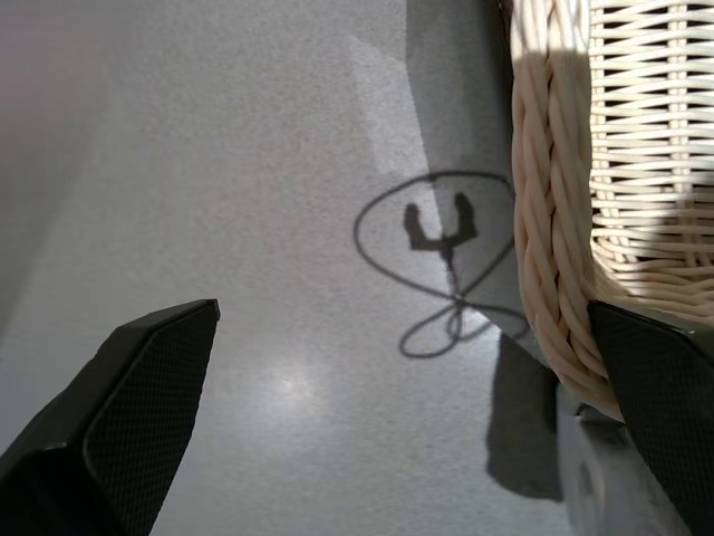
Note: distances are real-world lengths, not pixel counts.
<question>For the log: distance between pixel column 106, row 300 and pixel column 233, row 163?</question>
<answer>Approx. 0.30 meters</answer>
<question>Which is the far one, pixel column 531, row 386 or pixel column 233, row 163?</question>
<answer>Pixel column 233, row 163</answer>
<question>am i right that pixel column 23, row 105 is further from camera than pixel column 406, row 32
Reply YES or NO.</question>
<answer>YES</answer>
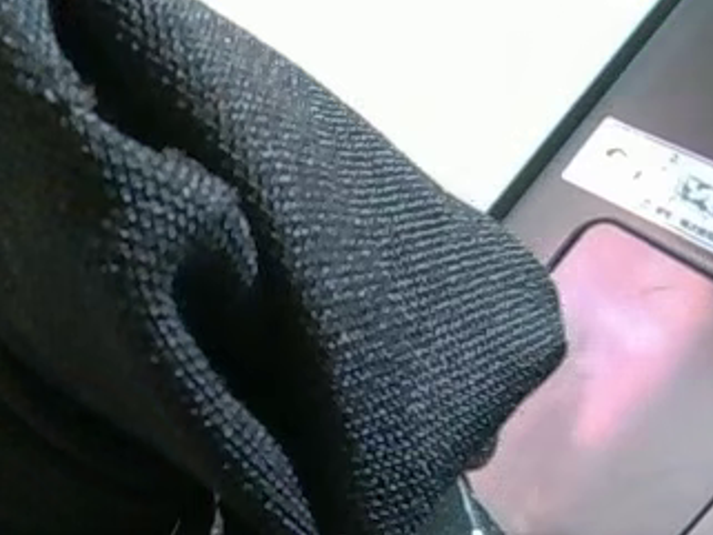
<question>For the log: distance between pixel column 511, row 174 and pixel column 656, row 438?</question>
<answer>Approx. 0.12 meters</answer>
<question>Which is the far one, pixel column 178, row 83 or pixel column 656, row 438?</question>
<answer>Pixel column 656, row 438</answer>
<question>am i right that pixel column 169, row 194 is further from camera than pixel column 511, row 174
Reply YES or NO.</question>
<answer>NO</answer>
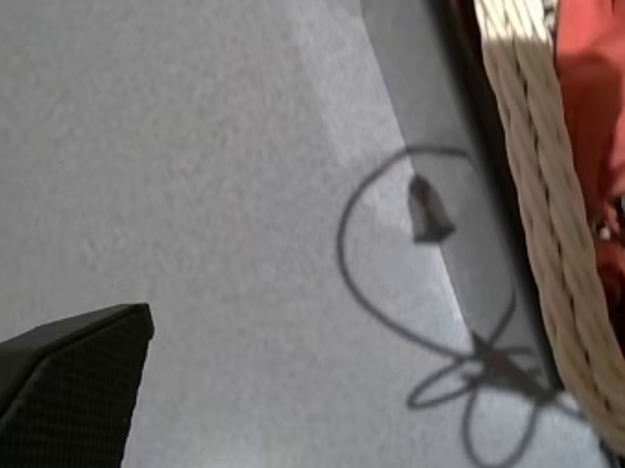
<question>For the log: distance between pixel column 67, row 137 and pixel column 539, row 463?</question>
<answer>Approx. 0.51 meters</answer>
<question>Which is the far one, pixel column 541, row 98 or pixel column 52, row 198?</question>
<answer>Pixel column 52, row 198</answer>
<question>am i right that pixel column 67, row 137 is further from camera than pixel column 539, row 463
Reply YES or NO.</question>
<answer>YES</answer>
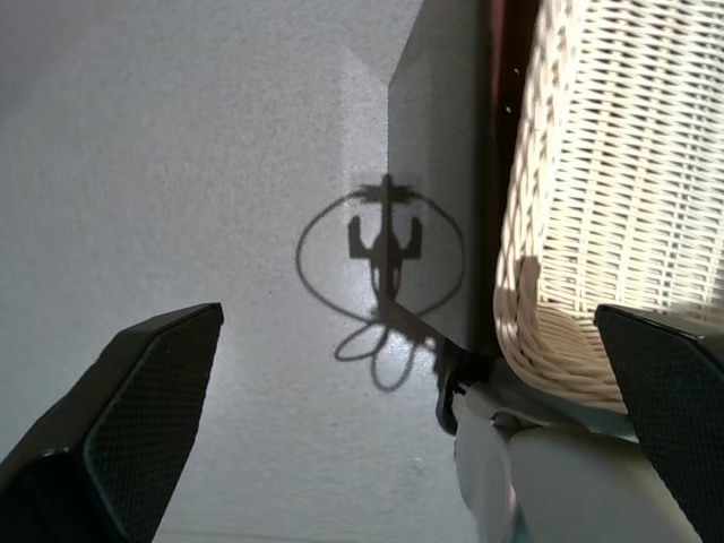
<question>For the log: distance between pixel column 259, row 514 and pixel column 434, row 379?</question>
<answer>Approx. 0.32 meters</answer>
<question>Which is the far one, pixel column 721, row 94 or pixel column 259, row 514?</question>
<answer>Pixel column 259, row 514</answer>
